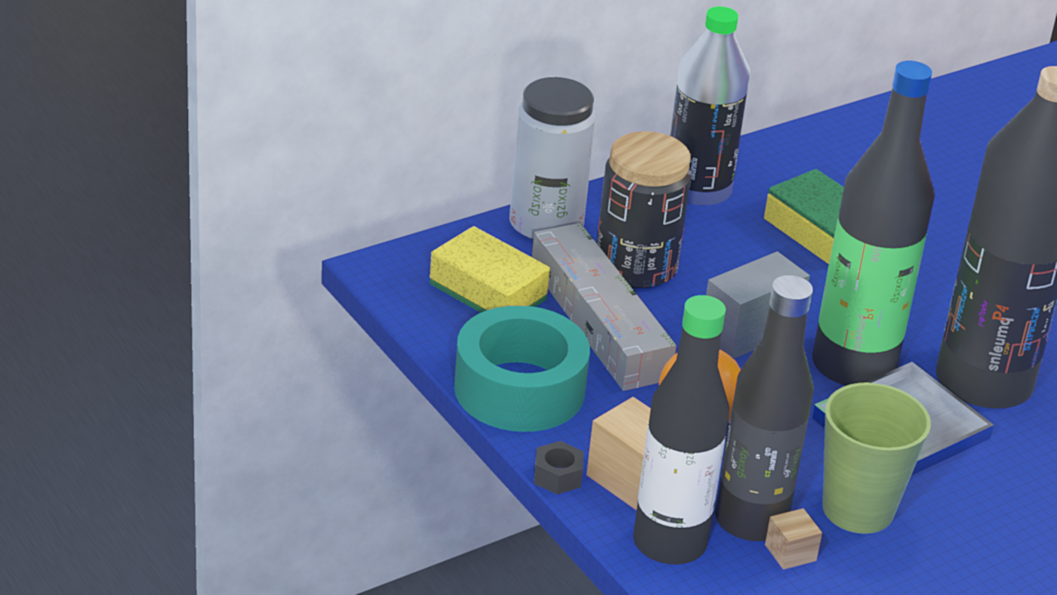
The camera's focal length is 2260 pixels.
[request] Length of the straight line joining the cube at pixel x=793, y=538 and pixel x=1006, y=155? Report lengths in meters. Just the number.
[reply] 0.36
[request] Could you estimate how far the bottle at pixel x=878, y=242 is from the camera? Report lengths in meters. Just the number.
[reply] 1.89
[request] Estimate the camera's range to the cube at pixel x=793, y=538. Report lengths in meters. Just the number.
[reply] 1.77
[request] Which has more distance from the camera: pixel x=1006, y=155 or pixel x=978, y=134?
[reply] pixel x=978, y=134
